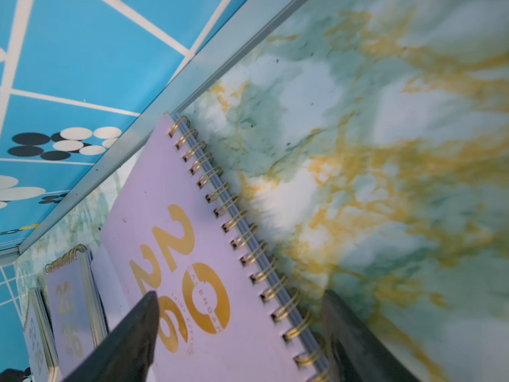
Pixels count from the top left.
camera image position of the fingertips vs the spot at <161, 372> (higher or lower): higher
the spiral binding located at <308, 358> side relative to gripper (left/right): right
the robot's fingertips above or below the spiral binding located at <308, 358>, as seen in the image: above
